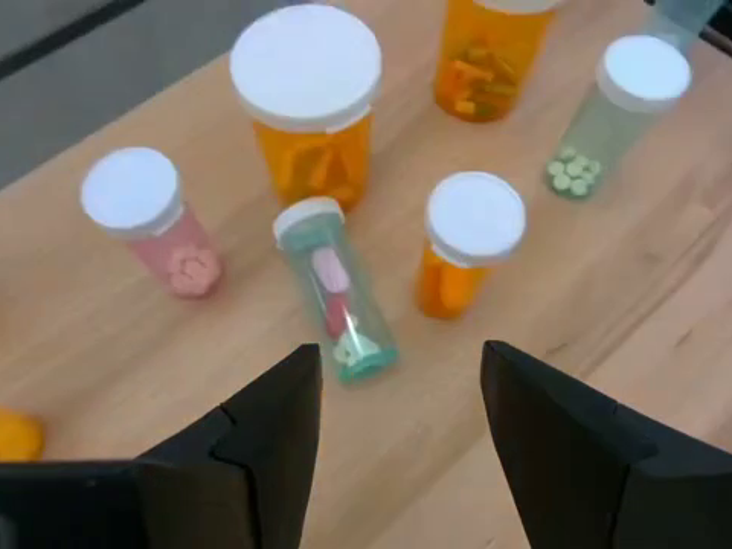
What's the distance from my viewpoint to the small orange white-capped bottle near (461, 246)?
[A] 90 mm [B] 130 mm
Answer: B
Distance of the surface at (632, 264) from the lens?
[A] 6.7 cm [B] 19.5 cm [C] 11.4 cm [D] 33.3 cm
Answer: B
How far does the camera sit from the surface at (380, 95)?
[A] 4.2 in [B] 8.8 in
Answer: B
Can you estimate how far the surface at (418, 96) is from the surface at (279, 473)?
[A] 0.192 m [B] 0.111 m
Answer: A
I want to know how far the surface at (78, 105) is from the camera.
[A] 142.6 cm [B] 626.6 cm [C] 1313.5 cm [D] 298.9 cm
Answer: A
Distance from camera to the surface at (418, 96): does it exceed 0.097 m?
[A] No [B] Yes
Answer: B
